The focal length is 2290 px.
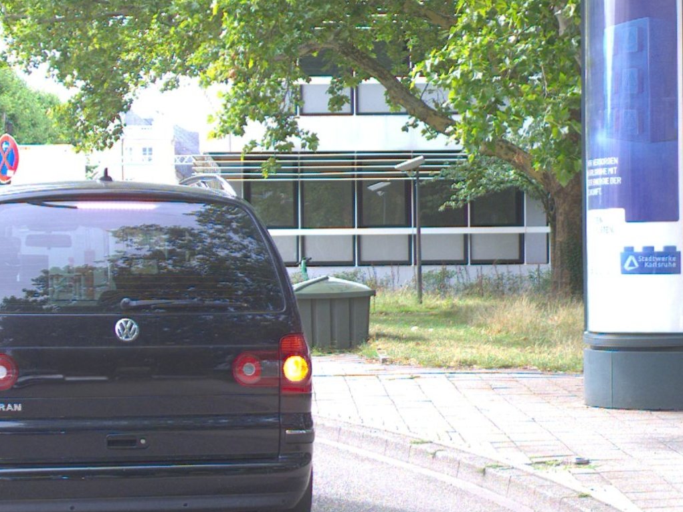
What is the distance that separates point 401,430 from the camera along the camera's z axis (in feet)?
52.5

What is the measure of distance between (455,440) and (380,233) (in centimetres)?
4175

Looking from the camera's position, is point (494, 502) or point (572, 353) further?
point (572, 353)

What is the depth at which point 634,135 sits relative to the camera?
1705 cm

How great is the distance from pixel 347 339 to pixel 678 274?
10199 mm

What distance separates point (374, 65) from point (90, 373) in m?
38.7

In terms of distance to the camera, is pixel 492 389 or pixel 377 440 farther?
pixel 492 389

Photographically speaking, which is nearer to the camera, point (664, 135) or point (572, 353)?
point (664, 135)

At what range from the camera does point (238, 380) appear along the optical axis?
913 centimetres

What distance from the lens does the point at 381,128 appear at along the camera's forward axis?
56.0 meters

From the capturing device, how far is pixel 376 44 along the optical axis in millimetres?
47949

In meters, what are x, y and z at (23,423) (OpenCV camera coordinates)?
(-1.23, 0.64, 8.88)

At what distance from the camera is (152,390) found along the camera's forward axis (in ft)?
29.8

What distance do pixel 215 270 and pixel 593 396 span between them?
9.97 meters

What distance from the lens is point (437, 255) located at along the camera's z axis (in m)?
56.9

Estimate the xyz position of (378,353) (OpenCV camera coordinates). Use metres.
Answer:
(0.42, 1.07, 25.24)

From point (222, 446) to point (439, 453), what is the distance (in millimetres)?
5659

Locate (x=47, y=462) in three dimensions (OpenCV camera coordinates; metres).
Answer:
(-1.14, 0.80, 8.93)

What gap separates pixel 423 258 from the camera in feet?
187

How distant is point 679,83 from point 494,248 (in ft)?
132

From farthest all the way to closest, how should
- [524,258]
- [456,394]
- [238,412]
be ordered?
[524,258] > [456,394] > [238,412]

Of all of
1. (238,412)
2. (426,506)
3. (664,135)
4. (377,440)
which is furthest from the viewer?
(664,135)

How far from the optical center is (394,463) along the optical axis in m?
14.8
